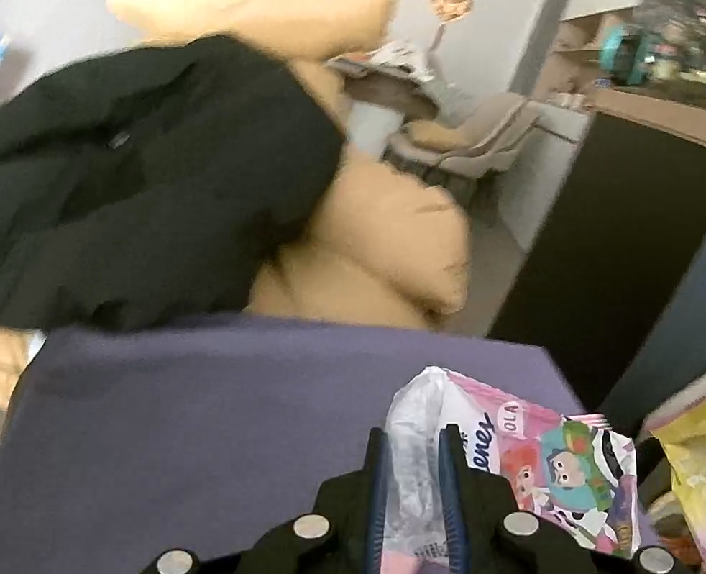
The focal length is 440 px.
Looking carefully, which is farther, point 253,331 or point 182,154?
point 182,154

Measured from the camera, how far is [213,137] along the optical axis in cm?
56.3

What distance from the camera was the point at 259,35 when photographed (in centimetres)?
81.2

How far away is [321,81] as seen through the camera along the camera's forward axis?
88.4 centimetres

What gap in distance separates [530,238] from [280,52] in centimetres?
218.2

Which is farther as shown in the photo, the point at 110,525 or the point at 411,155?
the point at 411,155

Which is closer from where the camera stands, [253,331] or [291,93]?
[253,331]

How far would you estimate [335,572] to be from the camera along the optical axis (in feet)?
0.209

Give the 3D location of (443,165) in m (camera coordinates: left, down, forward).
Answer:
(-0.424, -0.591, 2.048)

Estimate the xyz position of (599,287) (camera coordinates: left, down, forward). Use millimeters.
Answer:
(-372, -7, 599)

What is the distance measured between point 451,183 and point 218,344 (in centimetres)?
246.2

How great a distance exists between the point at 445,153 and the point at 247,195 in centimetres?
173.0

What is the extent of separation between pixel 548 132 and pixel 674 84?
234.3 centimetres

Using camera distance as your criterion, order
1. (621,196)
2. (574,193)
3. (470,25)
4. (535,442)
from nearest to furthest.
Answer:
1. (535,442)
2. (621,196)
3. (574,193)
4. (470,25)

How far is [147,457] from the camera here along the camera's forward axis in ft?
0.898

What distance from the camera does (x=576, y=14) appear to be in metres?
2.613

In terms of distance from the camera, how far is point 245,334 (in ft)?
1.339

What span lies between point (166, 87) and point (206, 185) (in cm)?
23.6

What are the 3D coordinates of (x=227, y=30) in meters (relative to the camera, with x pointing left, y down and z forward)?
(0.274, -0.535, 0.784)

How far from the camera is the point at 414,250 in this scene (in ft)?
1.872

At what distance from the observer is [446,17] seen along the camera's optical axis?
355.0cm

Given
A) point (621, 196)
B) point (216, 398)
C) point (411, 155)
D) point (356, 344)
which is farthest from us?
point (411, 155)

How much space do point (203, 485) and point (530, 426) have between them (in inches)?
9.10
